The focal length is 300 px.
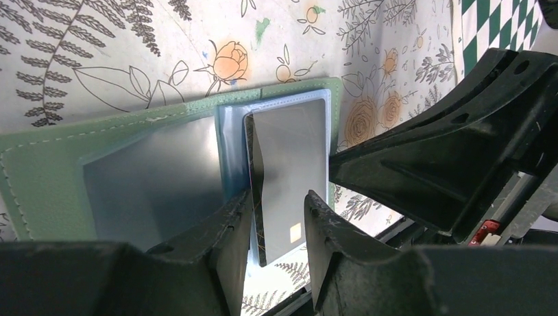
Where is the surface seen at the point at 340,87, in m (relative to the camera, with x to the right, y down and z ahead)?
(0.039, -0.045, 0.187)

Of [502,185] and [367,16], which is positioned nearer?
[502,185]

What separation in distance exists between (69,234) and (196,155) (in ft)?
0.176

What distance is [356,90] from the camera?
200mm

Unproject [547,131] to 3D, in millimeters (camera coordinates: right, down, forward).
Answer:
(131, -13, 142)

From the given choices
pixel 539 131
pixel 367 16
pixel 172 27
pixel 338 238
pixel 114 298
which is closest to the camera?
pixel 114 298

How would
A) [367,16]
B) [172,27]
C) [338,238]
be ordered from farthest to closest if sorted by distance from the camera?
[367,16], [172,27], [338,238]

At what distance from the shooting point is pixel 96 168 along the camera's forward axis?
10.5cm

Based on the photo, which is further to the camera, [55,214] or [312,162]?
[312,162]

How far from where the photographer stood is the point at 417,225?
0.336m

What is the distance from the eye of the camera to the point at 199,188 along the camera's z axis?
0.133m

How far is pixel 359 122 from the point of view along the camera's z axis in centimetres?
21.0

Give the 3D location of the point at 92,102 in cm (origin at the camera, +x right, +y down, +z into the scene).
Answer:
(-6.5, -1.9, 10.1)

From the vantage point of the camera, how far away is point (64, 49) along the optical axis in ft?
0.307

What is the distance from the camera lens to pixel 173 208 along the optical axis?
0.417ft

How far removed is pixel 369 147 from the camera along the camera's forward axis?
0.171 m

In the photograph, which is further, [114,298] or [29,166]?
[29,166]

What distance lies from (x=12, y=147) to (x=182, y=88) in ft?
0.191

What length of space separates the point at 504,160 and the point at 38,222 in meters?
0.200

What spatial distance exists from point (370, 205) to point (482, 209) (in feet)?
0.339

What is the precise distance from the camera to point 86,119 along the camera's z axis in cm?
10.2

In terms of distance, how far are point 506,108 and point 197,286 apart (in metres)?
0.165

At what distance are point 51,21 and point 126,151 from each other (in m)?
0.046
